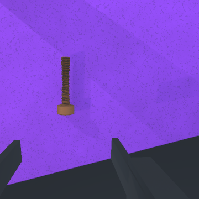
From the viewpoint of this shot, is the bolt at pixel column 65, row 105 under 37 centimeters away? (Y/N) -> Y
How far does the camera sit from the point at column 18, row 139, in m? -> 0.259
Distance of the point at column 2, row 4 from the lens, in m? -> 0.231
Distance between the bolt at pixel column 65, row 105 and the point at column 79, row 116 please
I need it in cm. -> 4.1
